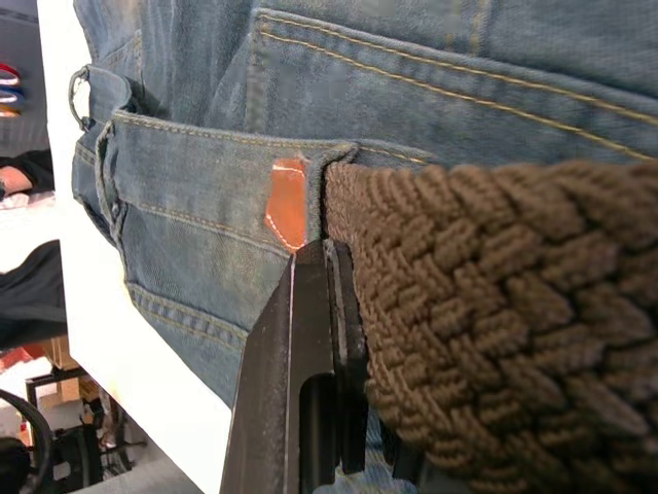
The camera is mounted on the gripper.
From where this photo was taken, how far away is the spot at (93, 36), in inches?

Around 12.1 in.

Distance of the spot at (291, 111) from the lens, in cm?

Around 15.8 cm.

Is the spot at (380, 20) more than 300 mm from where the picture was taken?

No.

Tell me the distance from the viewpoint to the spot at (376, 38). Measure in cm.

Around 13.4 cm.

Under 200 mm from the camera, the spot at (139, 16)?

No.

